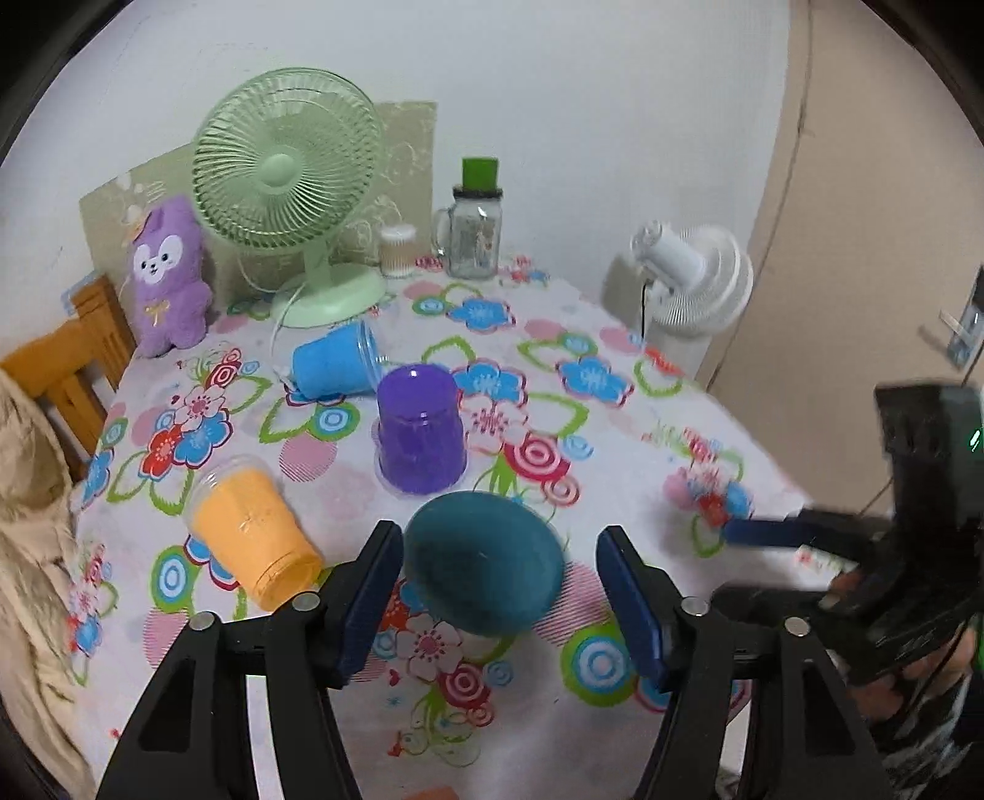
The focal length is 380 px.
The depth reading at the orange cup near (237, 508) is 18 centimetres.
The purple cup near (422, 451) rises 8 centimetres from the table.
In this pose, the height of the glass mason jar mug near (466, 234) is 13 centimetres.
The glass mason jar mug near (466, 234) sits 49 centimetres from the camera.
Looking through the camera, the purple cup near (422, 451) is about 25 centimetres away.
